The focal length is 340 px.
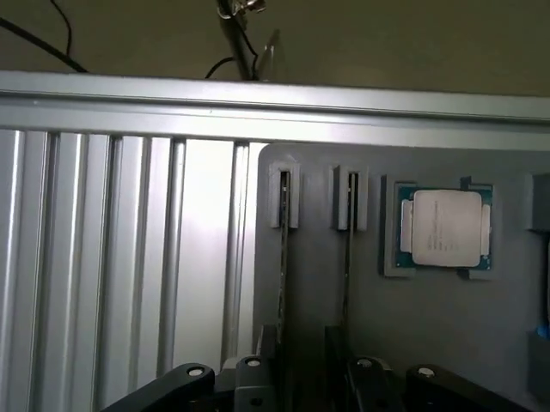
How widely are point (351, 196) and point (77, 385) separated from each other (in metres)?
0.208

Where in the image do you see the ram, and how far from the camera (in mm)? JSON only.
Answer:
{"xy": [283, 258], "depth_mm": 180}

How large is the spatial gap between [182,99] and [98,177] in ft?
0.245

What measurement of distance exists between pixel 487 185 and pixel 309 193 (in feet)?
0.325

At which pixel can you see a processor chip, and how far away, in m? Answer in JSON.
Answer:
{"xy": [446, 227], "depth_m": 0.184}

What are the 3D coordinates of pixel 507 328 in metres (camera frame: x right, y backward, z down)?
(0.135, -0.194, 0.069)

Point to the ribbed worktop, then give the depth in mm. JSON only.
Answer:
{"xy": [104, 258], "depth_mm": 218}

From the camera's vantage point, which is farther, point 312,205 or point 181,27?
point 181,27

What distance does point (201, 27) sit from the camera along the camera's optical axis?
1071mm

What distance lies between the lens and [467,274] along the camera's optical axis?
189 mm

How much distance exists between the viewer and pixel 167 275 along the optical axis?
217 millimetres

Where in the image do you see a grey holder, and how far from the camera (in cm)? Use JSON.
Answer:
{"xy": [430, 344], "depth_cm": 19.5}

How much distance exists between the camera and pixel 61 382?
0.214 meters

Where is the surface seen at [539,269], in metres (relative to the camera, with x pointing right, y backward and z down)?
(0.154, -0.194, 0.035)

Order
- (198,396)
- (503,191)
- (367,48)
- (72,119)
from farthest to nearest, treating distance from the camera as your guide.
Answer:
(367,48), (72,119), (503,191), (198,396)

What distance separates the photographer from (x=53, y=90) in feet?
0.699

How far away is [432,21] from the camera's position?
1074 millimetres

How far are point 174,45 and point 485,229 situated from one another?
112.2 cm

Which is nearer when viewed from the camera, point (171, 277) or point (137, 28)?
point (171, 277)

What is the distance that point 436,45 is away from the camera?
1.068 meters

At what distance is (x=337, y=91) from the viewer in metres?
0.208
